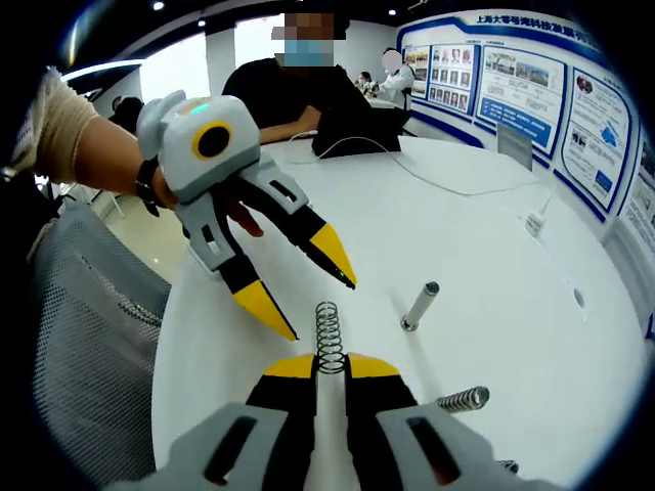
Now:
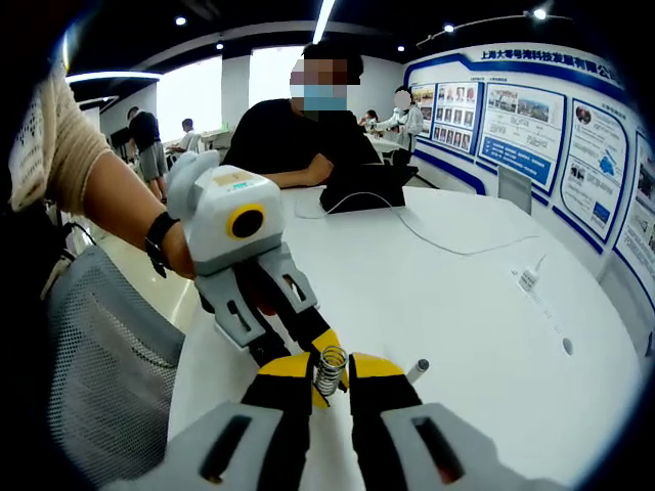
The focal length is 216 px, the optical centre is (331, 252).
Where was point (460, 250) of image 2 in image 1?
[461, 190]
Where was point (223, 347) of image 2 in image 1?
[209, 291]
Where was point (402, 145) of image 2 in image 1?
[397, 104]
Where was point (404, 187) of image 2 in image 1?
[400, 137]
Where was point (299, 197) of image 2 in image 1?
[290, 147]
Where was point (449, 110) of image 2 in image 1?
[445, 72]
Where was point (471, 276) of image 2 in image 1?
[475, 215]
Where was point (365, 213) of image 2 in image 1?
[360, 157]
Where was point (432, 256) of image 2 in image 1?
[432, 194]
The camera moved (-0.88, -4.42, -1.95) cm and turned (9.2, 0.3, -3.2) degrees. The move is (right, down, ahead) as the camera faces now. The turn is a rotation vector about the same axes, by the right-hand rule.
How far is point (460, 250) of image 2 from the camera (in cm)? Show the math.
Same point in image 1: (461, 190)
Lens distortion: too large to triangulate
Depth ≈ 40.0 cm
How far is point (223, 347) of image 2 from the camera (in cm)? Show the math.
Same point in image 1: (209, 291)
Lens distortion: too large to triangulate
Depth ≈ 21.1 cm
